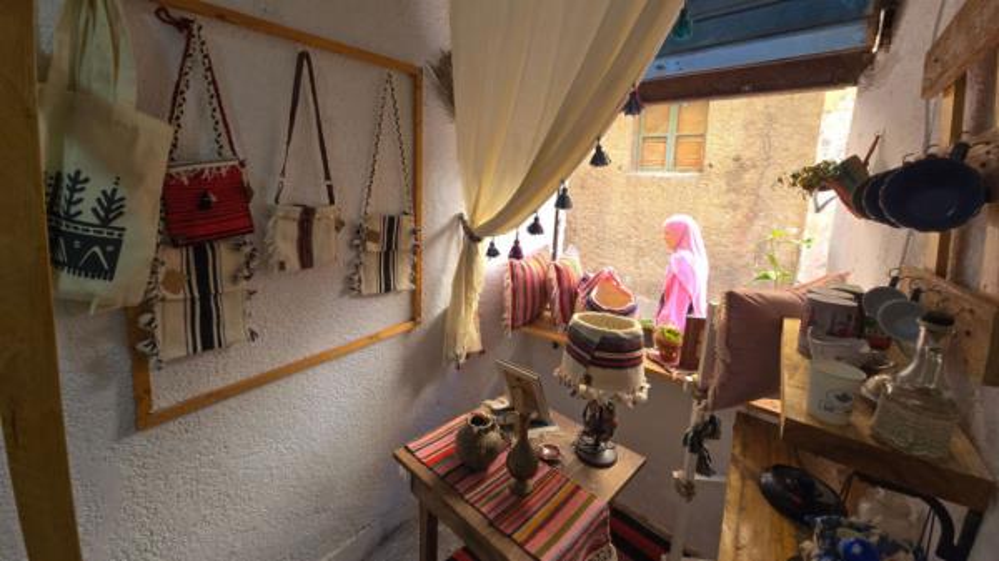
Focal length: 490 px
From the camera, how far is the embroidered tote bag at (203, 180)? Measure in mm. about 1521 millimetres
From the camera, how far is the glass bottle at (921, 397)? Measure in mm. about 842 millimetres
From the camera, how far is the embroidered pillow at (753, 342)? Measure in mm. about 1480 millimetres
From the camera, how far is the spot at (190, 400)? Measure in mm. about 1667 millimetres
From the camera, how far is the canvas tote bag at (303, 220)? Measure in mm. about 1807 millimetres
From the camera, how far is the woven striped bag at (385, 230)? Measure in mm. about 2134 millimetres
